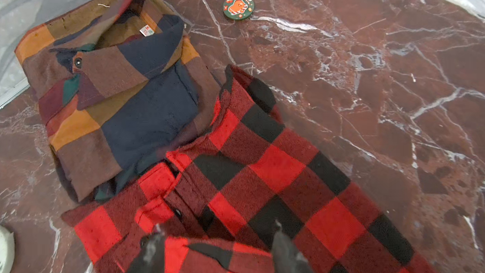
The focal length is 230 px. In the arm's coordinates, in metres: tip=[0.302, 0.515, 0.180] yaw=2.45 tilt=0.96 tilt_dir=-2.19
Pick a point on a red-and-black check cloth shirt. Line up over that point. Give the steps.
Red-and-black check cloth shirt: pixel (269, 160)
Spot straight below the gripper: (226, 243)
Gap right in the picture ≈ 0.046 m
Gap up in the picture ≈ 0.069 m
Picture right, in the arm's axes = (cos(yaw), sin(yaw)) = (cos(2.45), sin(2.45)) = (-0.770, 0.638)
Picture up, in the arm's axes = (-sin(yaw), cos(yaw)) = (-0.638, -0.770)
Move = gap right × picture right + gap up × picture up = 0.046 × (-0.770, 0.638) + 0.069 × (-0.638, -0.770) = (-0.079, -0.024) m
Target = tip + move = (0.302, 0.515) + (-0.079, -0.024) = (0.223, 0.491) m
Length of the move = √((-0.079)² + (-0.024)²) = 0.083 m
Lined up to begin with (within 0.02 m)? 0.083 ≥ 0.02, so no
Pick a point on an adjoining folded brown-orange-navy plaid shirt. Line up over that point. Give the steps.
Adjoining folded brown-orange-navy plaid shirt: pixel (115, 103)
Spot straight below the gripper: (226, 243)
Gap right in the picture ≈ -0.130 m
Gap up in the picture ≈ 0.139 m
Picture right, in the arm's axes = (cos(yaw), sin(yaw)) = (cos(2.45), sin(2.45)) = (-0.770, 0.638)
Picture up, in the arm's axes = (-sin(yaw), cos(yaw)) = (-0.638, -0.770)
Move = gap right × picture right + gap up × picture up = -0.130 × (-0.770, 0.638) + 0.139 × (-0.638, -0.770) = (0.011, -0.190) m
Target = tip + move = (0.302, 0.515) + (0.011, -0.190) = (0.313, 0.325) m
Length of the move = √(0.011² + (-0.190)²) = 0.190 m
Lined up to begin with (within 0.02 m)? 0.190 ≥ 0.02, so no
